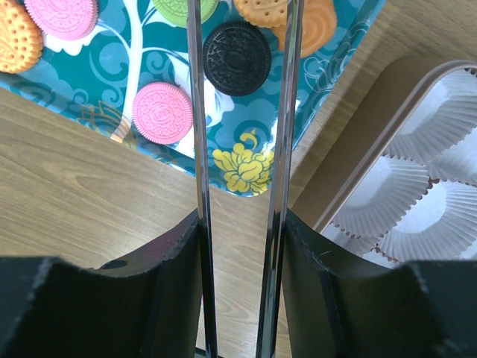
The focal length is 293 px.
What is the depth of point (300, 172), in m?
0.24
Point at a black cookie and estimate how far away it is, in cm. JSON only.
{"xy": [237, 47], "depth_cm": 18.6}
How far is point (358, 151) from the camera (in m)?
0.18
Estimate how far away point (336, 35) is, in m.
0.19
